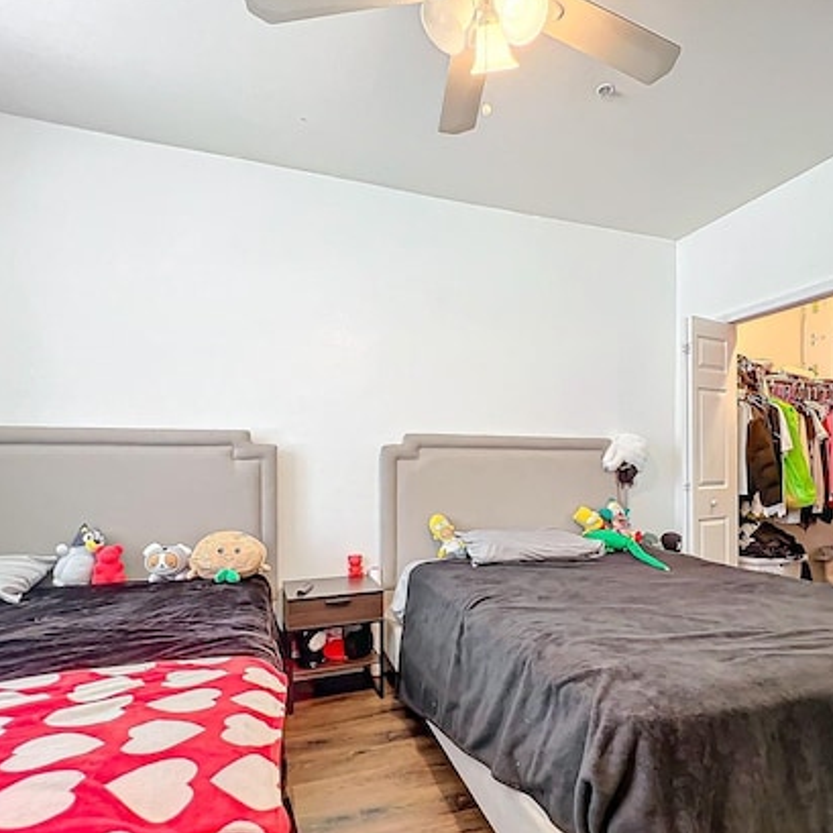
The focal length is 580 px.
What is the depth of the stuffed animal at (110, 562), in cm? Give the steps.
Endpoints: (108, 544), (108, 585)
Actual size ~ 17.3 cm
Apparent size = 585 - 544 = 41 px
Depth = focal length * actual size / apparent size = 580 * 17.3 / 41 = 244.7 cm
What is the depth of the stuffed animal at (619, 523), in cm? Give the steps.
Endpoints: (611, 497), (638, 542)
Actual size ~ 31.6 cm
Apparent size = sqrt((638 - 611)**2 + (542 - 497)**2) = 52 px
Depth = focal length * actual size / apparent size = 580 * 31.6 / 52 = 352.5 cm
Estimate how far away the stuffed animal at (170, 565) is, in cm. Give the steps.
Endpoints: (142, 554), (191, 554)
Actual size ~ 21.5 cm
Apparent size = 191 - 142 = 49 px
Depth = focal length * actual size / apparent size = 580 * 21.5 / 49 = 254.5 cm
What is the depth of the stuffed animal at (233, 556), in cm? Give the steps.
Endpoints: (189, 556), (268, 556)
Actual size ~ 34.8 cm
Apparent size = 268 - 189 = 79 px
Depth = focal length * actual size / apparent size = 580 * 34.8 / 79 = 255.5 cm
